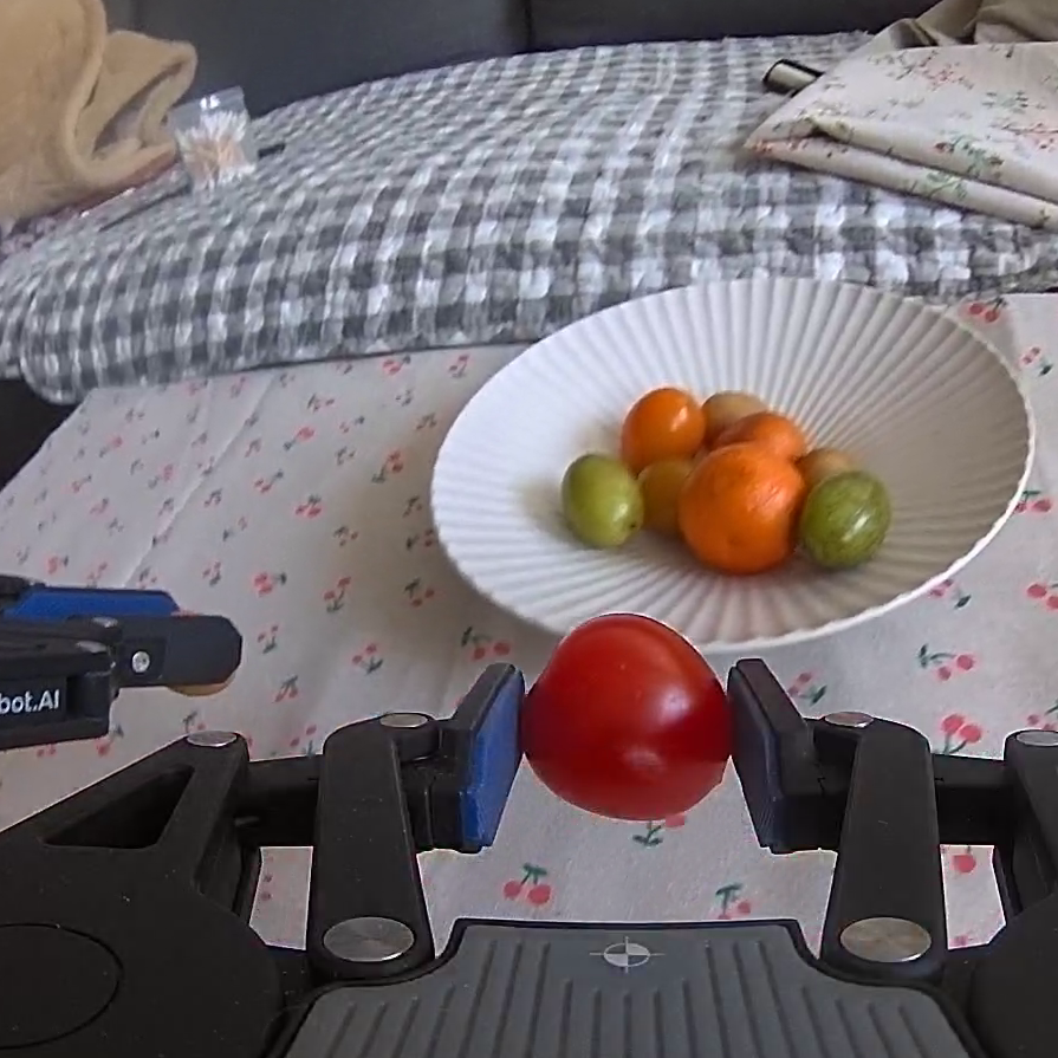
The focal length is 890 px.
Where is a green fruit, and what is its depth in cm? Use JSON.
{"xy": [598, 487], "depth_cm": 29.8}
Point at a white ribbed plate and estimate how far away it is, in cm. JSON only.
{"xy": [880, 375], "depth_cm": 34.2}
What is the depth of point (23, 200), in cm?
86.1
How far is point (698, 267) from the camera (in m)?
0.431
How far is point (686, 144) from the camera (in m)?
0.511
